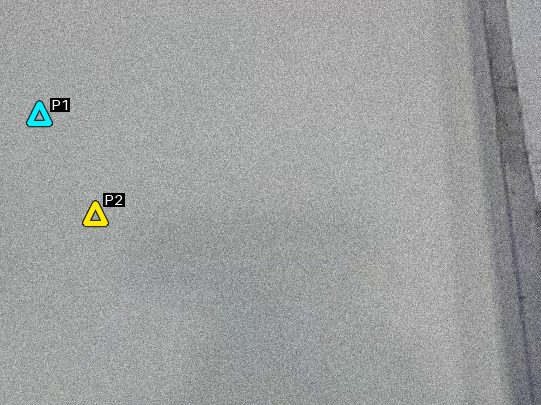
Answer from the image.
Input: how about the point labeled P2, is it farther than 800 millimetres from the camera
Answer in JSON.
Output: {"value": false}
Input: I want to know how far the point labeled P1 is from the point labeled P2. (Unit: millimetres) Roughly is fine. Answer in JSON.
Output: {"value_mm": 74}
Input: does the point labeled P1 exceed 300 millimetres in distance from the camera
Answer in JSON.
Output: {"value": true}
